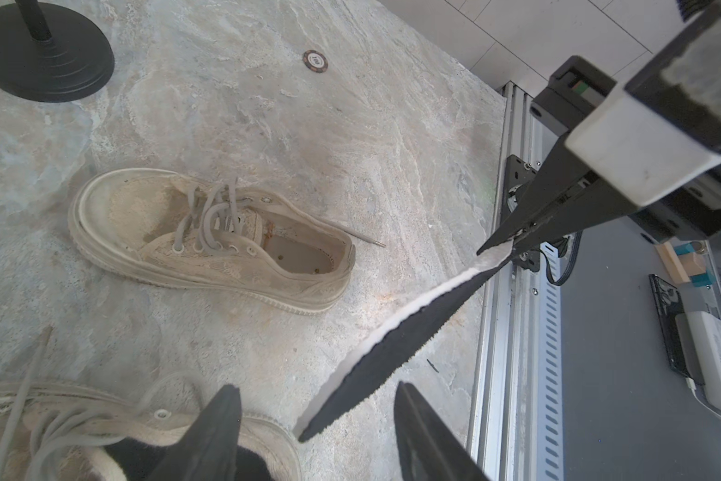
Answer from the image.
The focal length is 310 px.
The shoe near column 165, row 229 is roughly 8.1 cm across.
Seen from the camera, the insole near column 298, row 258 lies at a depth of 30.6 cm.
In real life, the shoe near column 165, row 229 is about 22.3 cm long.
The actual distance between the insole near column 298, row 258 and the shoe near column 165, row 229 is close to 12.1 cm.
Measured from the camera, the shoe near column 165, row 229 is 26.4 cm away.
